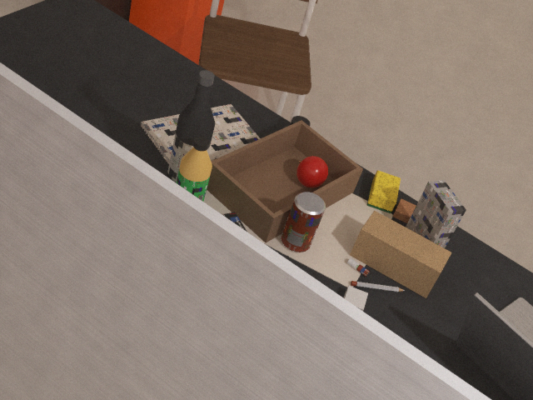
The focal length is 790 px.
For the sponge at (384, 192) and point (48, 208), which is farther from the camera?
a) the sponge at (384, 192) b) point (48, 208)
a)
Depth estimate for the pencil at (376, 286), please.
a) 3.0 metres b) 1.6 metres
b)
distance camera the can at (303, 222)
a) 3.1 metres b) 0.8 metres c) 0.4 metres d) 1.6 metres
d)
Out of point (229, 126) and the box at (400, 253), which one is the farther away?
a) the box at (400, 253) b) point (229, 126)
b)
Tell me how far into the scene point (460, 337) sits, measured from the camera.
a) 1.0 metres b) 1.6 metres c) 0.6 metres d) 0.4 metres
b)
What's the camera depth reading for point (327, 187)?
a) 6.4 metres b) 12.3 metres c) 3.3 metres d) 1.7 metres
d)
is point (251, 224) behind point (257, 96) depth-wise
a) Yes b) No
b)
